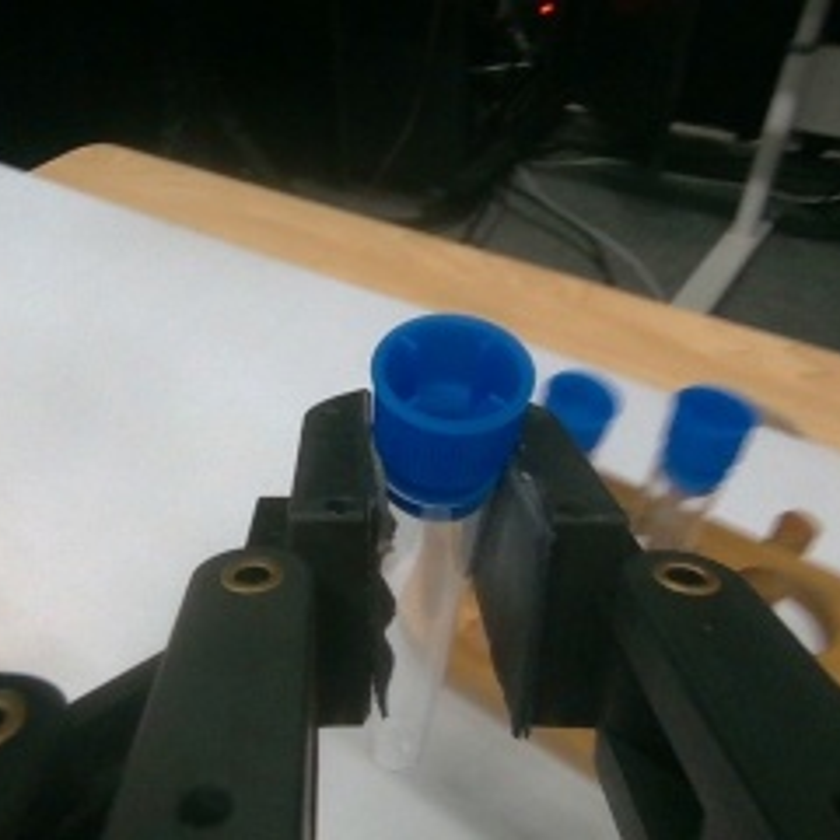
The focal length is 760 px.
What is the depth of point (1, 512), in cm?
31.3
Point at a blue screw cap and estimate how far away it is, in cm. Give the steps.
Position in the image: (712, 418)
Edges: (676, 481), (726, 393)
Apparent span = √((726 - 676)² + (481 - 393)²) = 101 px
True span ≈ 2.1 cm
Depth = focal length × true span / apparent span = 760 × 2.1 / 101 = 15.8 cm
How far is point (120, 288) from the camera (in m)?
0.434
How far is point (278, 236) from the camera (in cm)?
50.8
